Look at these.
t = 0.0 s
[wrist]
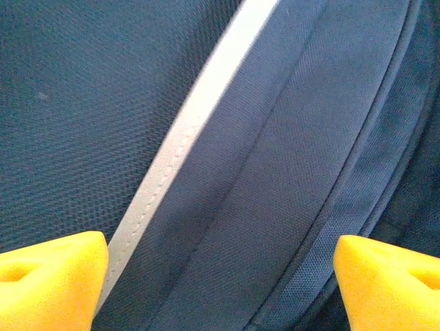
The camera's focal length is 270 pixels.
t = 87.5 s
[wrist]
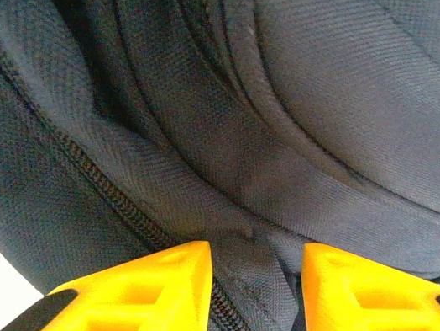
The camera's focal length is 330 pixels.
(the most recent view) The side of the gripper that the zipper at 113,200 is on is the left.
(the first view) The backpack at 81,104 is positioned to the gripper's left.
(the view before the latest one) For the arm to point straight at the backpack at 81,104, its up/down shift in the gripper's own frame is 50mm up.
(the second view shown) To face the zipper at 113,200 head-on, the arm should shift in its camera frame up.
